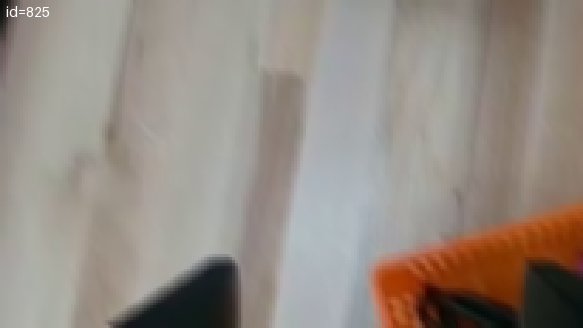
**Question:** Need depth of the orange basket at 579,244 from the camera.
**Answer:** Roughly 37.1 cm

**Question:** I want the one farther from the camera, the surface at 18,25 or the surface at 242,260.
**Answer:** The surface at 18,25

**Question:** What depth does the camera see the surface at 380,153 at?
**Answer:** Roughly 41.8 cm

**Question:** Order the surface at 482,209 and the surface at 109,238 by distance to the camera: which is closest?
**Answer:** The surface at 482,209

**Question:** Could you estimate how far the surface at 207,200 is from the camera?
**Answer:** Roughly 44.5 cm

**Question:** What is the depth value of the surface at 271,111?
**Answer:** Roughly 44.2 cm

